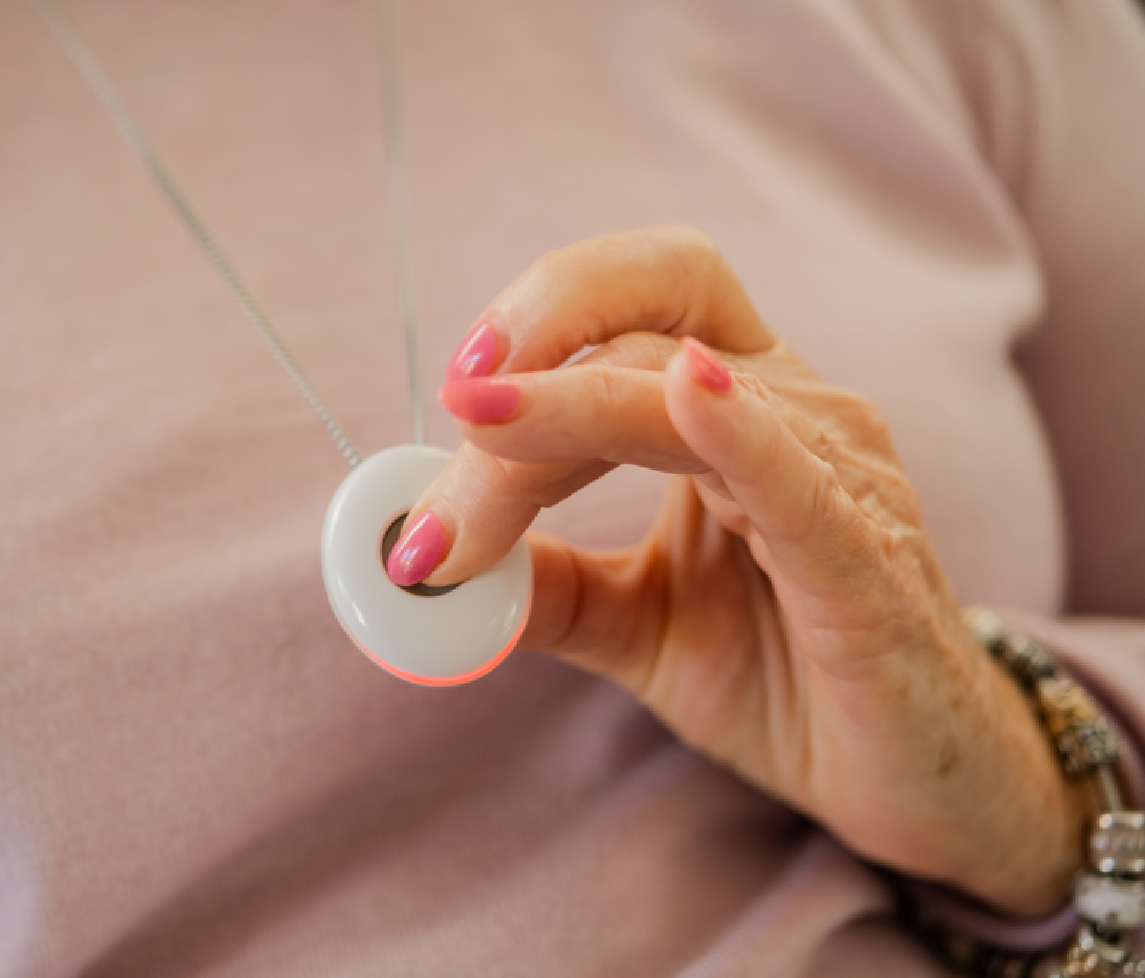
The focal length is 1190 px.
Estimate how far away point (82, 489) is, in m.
0.212
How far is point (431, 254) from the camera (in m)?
0.251
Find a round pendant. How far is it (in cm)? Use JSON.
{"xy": [415, 611], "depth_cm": 17.3}
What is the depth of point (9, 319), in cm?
22.4
